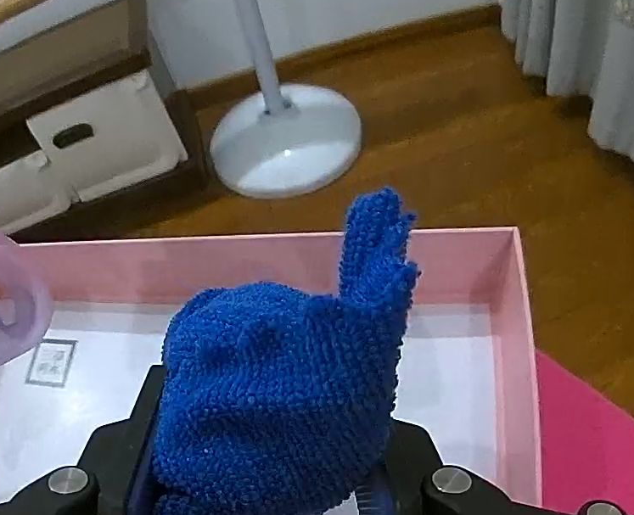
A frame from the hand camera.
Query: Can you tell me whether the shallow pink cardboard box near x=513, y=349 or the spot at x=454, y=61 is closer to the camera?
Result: the shallow pink cardboard box near x=513, y=349
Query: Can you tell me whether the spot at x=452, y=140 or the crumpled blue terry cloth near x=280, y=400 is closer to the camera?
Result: the crumpled blue terry cloth near x=280, y=400
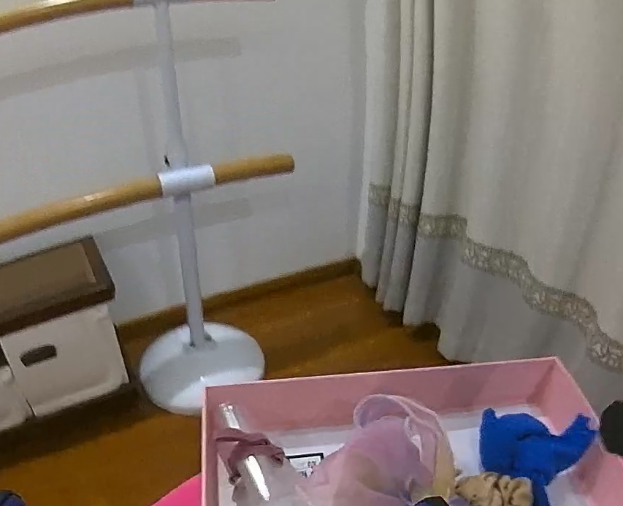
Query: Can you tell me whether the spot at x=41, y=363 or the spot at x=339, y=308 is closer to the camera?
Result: the spot at x=41, y=363
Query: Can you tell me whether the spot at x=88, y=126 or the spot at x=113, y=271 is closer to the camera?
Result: the spot at x=88, y=126
